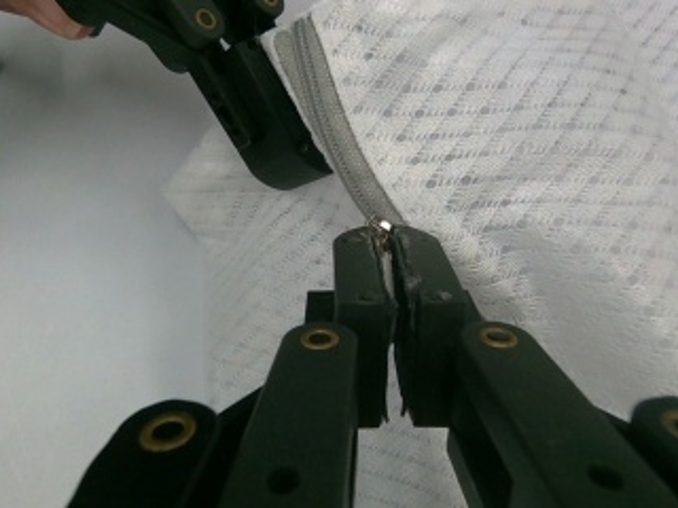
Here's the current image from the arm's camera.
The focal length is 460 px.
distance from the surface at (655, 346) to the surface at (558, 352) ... 1 inch
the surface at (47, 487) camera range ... 6 inches
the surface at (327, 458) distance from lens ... 2 inches
